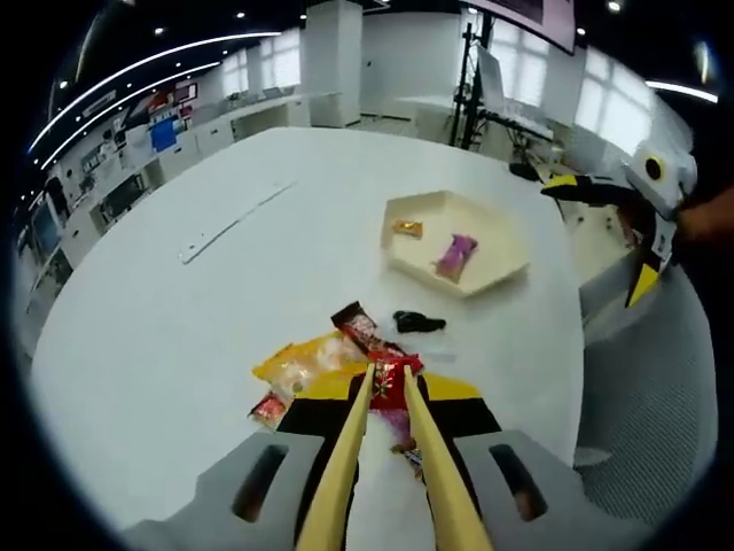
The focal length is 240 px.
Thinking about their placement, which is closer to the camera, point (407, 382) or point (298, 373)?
point (407, 382)

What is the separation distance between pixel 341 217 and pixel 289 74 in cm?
533.3

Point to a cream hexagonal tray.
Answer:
(505, 270)

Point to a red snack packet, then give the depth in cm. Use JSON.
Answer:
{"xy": [392, 380], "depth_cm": 12.9}

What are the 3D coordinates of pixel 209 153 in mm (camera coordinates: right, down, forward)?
(-1609, -1087, 1589)

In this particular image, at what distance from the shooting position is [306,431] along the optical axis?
6.1 cm

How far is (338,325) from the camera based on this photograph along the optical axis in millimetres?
232

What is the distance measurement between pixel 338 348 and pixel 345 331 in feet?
0.083

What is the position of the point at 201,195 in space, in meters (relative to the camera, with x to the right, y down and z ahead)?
(-0.469, -0.194, 0.466)

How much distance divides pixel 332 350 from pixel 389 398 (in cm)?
9.5

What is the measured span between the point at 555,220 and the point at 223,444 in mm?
648

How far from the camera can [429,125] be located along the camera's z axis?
1.983m

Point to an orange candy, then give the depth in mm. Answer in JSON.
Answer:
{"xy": [407, 229], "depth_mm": 343}

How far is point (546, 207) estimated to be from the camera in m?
0.461

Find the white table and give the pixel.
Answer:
(173, 309)

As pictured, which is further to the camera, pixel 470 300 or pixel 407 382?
pixel 470 300

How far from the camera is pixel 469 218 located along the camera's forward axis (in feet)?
1.238

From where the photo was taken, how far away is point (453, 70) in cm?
294.4

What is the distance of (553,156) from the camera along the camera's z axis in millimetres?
1909

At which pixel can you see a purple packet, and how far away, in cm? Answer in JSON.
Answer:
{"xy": [455, 255], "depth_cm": 29.3}

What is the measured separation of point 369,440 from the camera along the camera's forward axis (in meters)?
0.167

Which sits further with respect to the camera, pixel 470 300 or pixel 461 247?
pixel 461 247
